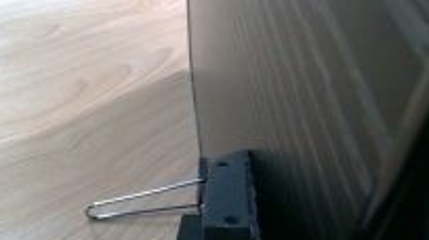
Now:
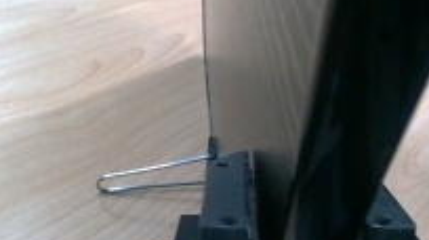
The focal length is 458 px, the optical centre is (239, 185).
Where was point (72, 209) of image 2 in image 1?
[61, 239]
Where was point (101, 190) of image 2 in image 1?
[91, 217]
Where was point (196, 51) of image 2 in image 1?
[184, 66]
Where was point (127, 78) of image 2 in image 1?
[114, 98]
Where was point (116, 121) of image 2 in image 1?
[104, 143]
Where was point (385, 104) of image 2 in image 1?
moved
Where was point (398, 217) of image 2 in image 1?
on the gripper
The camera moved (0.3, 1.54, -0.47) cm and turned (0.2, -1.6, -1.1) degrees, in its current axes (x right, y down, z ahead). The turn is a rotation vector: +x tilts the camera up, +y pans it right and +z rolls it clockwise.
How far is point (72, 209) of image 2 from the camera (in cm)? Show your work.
Match in image 1: (61, 239)
Lens distortion: small
Corrected for the turn = (61, 239) rotated by (-0.2, 1.6, 1.1) degrees = (74, 237)
Shift in y = 237 - 209 = 28 px
Pixels from centre = 237 - 185 = 52 px
Depth = (focal length · move down - pixels from centre · move ahead) / shift = (458 · 1.54 - 52 · (-0.47)) / 28 = (705.32 - (-24.44)) / 28 = 729.76 / 28 = 26.1 cm
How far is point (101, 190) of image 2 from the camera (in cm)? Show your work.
Match in image 1: (91, 217)
Lens distortion: small
Corrected for the turn = (91, 217) rotated by (-0.2, 1.6, 1.1) degrees = (104, 216)
Shift in y = 216 - 190 = 26 px
Pixels from centre = 216 - 185 = 31 px
Depth = (focal length · move down - pixels from centre · move ahead) / shift = (458 · 1.54 - 31 · (-0.47)) / 26 = (705.32 - (-14.57)) / 26 = 719.89 / 26 = 27.7 cm
